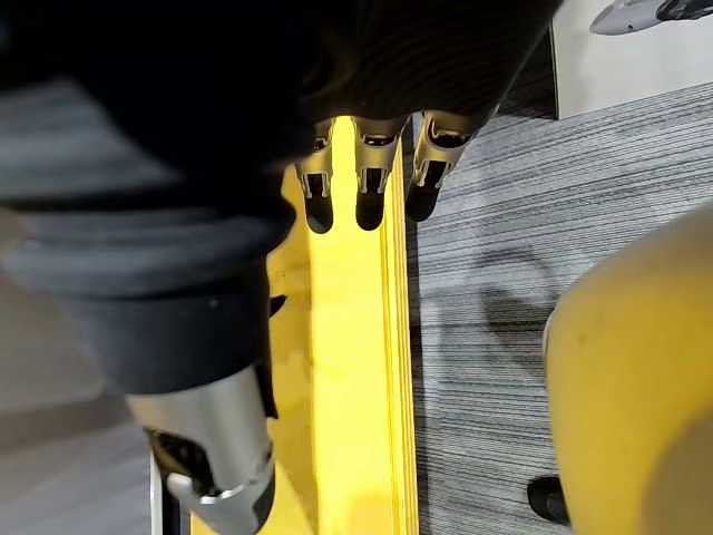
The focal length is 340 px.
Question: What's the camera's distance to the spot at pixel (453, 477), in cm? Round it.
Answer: 60 centimeters

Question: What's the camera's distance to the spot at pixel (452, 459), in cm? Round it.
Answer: 60 centimeters

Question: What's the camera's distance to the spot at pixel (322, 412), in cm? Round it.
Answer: 51 centimeters

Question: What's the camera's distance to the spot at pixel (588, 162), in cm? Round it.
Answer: 49 centimeters

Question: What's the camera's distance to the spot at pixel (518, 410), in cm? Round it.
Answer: 55 centimeters

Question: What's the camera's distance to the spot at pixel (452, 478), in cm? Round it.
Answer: 60 centimeters

